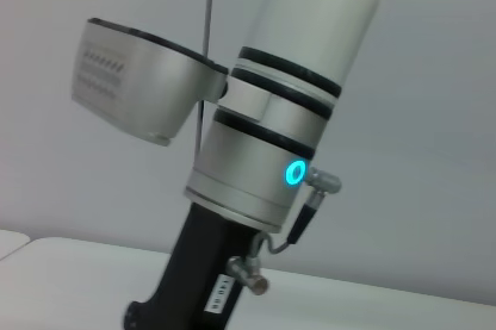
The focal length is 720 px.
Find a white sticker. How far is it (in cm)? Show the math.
Location: (215, 305)
Opposite edges: (212, 312), (227, 275)
Span in pixels = √((227 - 212)² + (312 - 275)²) = 40 px
True span ≈ 2.2 cm
Depth = focal length · true span / span in pixels = 720 · 2.2 / 40 = 39.6 cm
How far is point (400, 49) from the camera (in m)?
0.75
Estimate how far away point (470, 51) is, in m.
0.74
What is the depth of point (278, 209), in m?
0.38
